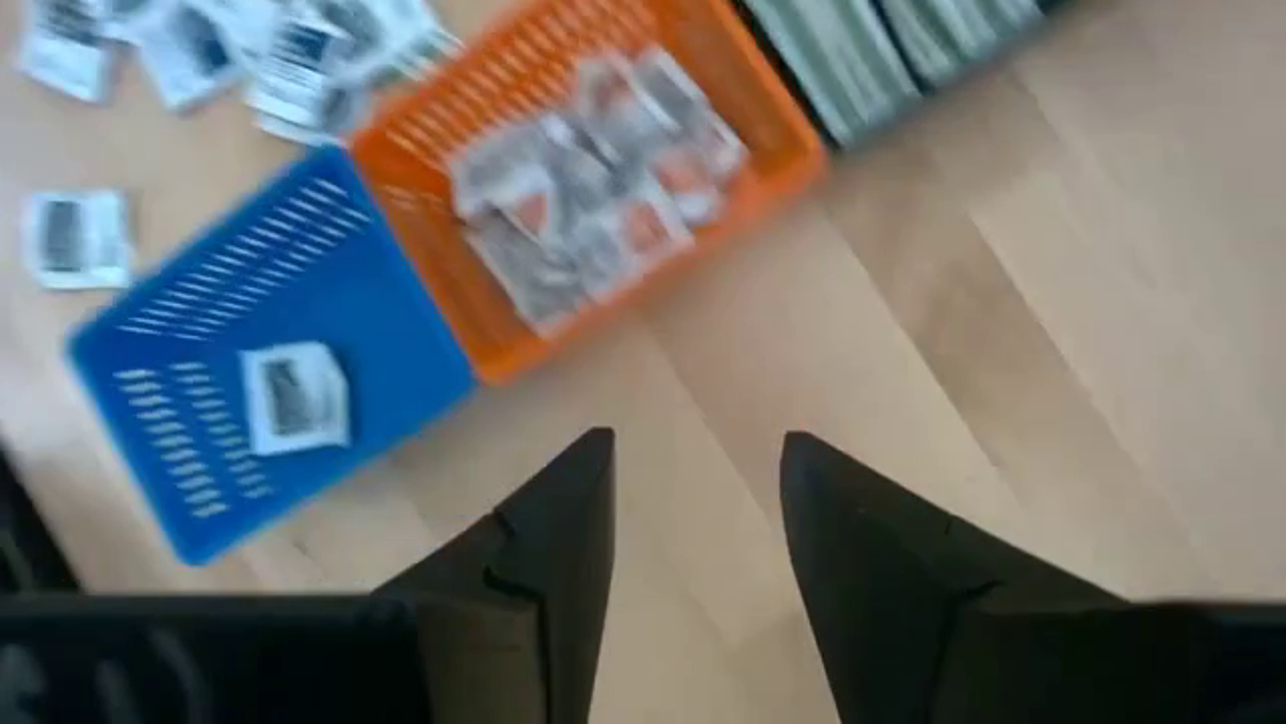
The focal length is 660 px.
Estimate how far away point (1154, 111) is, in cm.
26.1
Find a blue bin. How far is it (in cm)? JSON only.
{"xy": [262, 383], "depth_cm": 31.5}
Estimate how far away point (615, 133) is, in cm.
28.0
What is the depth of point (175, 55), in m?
0.321
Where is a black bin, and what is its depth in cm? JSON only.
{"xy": [907, 49], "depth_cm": 26.3}
